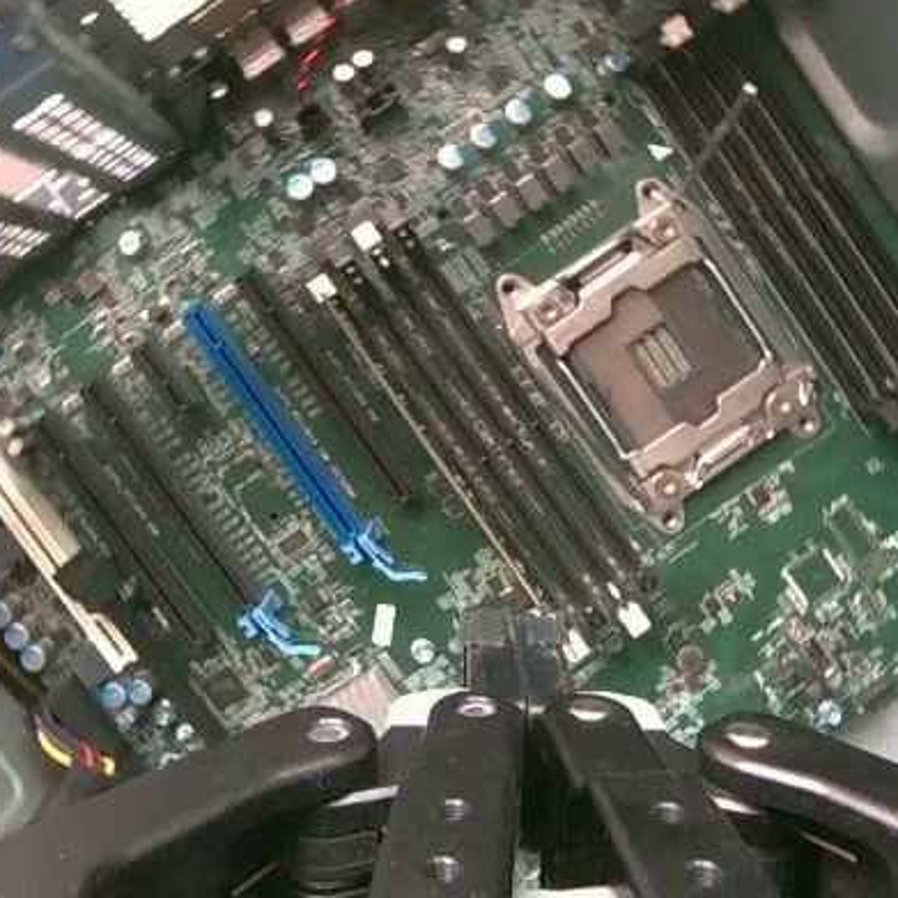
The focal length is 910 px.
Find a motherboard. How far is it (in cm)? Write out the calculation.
Location: (520, 302)
Edges: (95, 700), (846, 151)
Span in the image = sqrt((846 - 95)^2 + (700 - 151)^2) = 930 px
Physical span ≈ 30.8 cm
Depth = focal length * physical span / span in the image = 910 * 30.8 / 930 = 30.1 cm
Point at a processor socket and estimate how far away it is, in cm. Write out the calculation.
Location: (671, 368)
Edges: (590, 252), (736, 461)
Span in the image = sqrt((736 - 590)^2 + (461 - 252)^2) = 255 px
Physical span ≈ 8.4 cm
Depth = focal length * physical span / span in the image = 910 * 8.4 / 255 = 30.0 cm
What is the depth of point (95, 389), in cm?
28.6
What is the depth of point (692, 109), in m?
0.30
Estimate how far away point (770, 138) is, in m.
0.30
